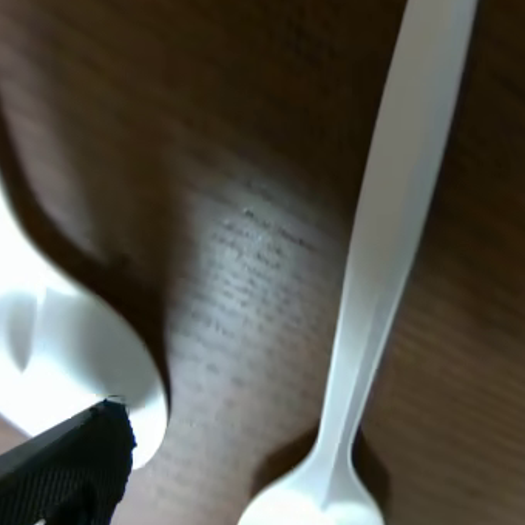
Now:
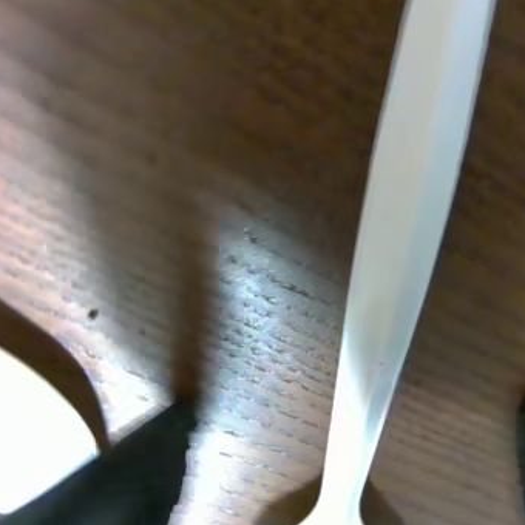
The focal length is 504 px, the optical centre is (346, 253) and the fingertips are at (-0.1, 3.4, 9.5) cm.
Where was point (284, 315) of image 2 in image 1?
[292, 268]
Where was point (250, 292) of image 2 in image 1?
[263, 244]
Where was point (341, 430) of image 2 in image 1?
[337, 380]
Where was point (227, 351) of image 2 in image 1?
[240, 300]
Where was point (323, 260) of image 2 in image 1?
[329, 219]
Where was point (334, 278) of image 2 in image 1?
[338, 237]
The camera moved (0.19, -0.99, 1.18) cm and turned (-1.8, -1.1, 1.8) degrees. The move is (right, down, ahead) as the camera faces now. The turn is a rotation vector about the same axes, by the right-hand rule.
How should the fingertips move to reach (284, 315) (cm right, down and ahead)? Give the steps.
Match in image 1: (292, 268)
Lens distortion: small
Without the rotation = (292, 268) rotated by (1.8, 1.1, -1.8) degrees = (302, 254)
Disparity in y = 254 - 315 = -61 px
Pixels from centre = 254 - 253 = 1 px
Depth = (focal length × move down - pixels from centre × move ahead) / disparity = (504 × (-0.99) - 1 × 1.18) / (-61) = (-498.96 - 1.18) / (-61) = -500.14 / (-61) = 8.2 cm
Right of the camera = (x - centre x) × depth / focal length = (284 - 346) × 8.2 / 504 = -1.0 cm
Down from the camera = (y - centre y) × depth / focal length = (315 - 253) × 8.2 / 504 = 1.0 cm
Offset = (right, down, depth) - fingertips = (-1.0, 1.0, 8.2) - (-0.1, 3.4, 9.5) = (-0.9, -2.4, -1.3) cm
Would the fingertips close on that exact spot? no
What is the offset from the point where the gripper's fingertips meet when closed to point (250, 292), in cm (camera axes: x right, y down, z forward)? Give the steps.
Match in image 1: (263, 244)
Lens distortion: small
Without the rotation = (263, 244) rotated by (1.8, 1.1, -1.8) degrees = (272, 231)
Disparity in y = 231 - 292 = -61 px
Pixels from centre = 231 - 253 = -22 px
Depth = (focal length × move down - pixels from centre × move ahead) / disparity = (504 × (-0.99) - (-22) × 1.18) / (-61) = (-498.96 - (-25.96)) / (-61) = -473 / (-61) = 7.8 cm
Right of the camera = (x - centre x) × depth / focal length = (250 - 346) × 7.8 / 504 = -1.5 cm
Down from the camera = (y - centre y) × depth / focal length = (292 - 253) × 7.8 / 504 = 0.6 cm
Offset = (right, down, depth) - fingertips = (-1.5, 0.6, 7.8) - (-0.1, 3.4, 9.5) = (-1.4, -2.8, -1.7) cm
Would the fingertips close on that exact spot? no
